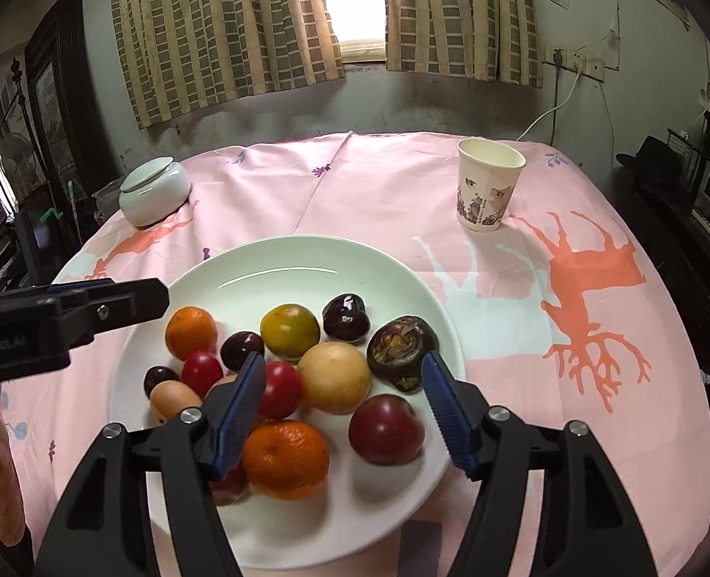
Question: What's the camera's distance to the spot at (x=228, y=367) in centimeters? Round it.
Answer: 19 centimetres.

Question: What's the camera's distance to the spot at (x=435, y=58) in centimeters? Round it.
Answer: 60 centimetres.

Question: What's the camera's distance to the spot at (x=523, y=342) in centimeters? Round it.
Answer: 19 centimetres.

